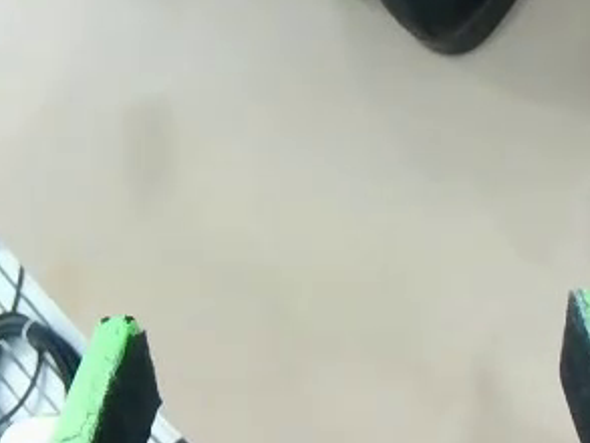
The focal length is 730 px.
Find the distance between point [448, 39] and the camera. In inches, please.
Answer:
Somewhere near 15.9 in.
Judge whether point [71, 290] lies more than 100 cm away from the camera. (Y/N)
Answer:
N
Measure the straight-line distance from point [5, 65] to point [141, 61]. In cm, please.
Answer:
About 16.8 cm.
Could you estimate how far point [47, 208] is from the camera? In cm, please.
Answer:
I'd say 55.9 cm.
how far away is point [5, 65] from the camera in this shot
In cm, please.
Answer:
It's about 62.3 cm away.
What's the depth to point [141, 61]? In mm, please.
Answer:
Estimated at 545 mm.
